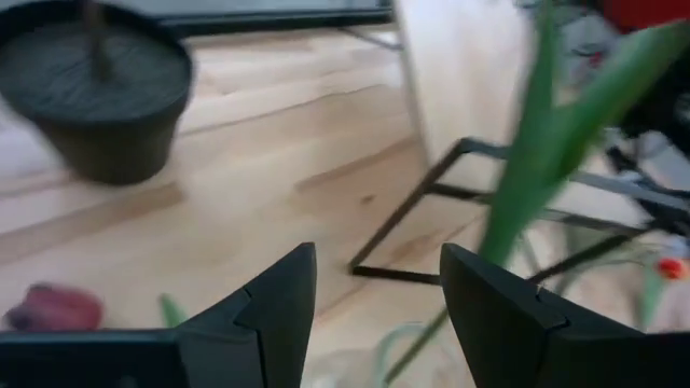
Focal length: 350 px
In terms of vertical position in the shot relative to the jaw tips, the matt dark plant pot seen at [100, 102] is further up.
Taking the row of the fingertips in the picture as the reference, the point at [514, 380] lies below it.
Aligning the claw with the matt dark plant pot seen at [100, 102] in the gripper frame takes 18 centimetres left and 4 centimetres up.
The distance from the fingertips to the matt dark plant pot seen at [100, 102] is 23 centimetres.
